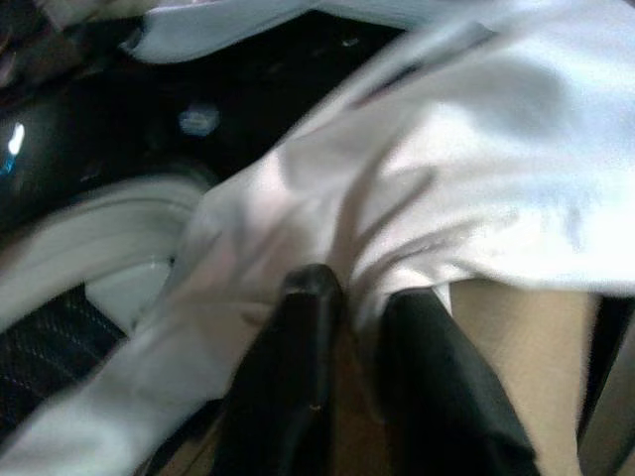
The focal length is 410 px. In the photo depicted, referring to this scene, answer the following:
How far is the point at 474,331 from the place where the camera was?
0.09 m

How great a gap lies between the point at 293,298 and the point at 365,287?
2.0cm

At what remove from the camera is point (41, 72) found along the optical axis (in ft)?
0.92

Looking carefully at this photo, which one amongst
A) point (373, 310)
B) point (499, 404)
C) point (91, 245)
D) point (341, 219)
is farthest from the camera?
point (91, 245)

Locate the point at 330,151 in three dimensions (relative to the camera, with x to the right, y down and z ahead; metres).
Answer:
(0.003, -0.028, 0.134)

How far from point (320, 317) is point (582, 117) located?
0.288ft

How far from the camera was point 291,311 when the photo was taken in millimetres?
74

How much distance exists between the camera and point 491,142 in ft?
0.34

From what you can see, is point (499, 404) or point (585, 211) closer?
point (499, 404)

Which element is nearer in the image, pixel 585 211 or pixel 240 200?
pixel 585 211

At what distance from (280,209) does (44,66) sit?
0.25 m

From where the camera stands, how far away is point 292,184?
13.8cm

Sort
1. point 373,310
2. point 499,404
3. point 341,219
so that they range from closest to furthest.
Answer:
point 499,404 < point 373,310 < point 341,219

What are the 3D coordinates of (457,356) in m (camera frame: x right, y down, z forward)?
(0.022, 0.019, 0.064)

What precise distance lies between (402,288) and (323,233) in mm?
43

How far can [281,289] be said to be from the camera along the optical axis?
8.4 cm

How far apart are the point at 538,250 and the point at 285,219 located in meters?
0.08

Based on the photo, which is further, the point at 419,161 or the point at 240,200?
the point at 240,200

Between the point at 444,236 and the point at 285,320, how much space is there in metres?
0.04

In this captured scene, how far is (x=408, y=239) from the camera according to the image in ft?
0.30

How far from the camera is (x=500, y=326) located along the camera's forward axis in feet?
0.29

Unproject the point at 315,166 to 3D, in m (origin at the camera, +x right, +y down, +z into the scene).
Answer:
(-0.003, -0.024, 0.136)

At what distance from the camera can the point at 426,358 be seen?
6.6 cm
